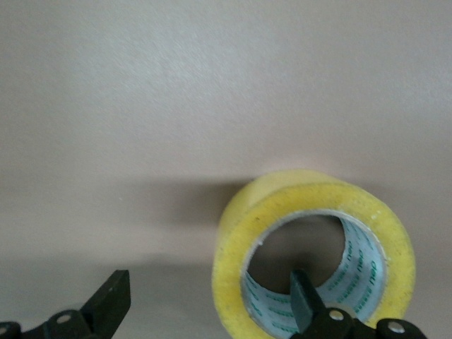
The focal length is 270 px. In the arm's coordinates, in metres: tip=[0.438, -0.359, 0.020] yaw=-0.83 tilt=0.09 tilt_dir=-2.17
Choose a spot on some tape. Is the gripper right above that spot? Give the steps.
Tape: pixel (371, 284)
Going straight down, the gripper lands at: (211, 276)
Offset right in the picture: about 0.092 m
Offset up in the picture: about -0.002 m
Picture right, in the arm's axes = (cos(yaw), sin(yaw)) = (cos(-0.83), sin(-0.83)) = (0.675, -0.738)
Picture up, in the arm's axes = (-sin(yaw), cos(yaw)) = (0.738, 0.675)
Move = offset right * picture right + offset up * picture up = 0.092 * (0.675, -0.738) + (-0.002) * (0.738, 0.675) = (0.061, -0.069) m
Target = tip + move = (0.438, -0.359) + (0.061, -0.069) = (0.499, -0.428) m
Distance to move = sqrt(0.061^2 + (-0.069)^2) = 0.092 m
Lined up (within 0.02 m)? 0.092 >= 0.02, so no
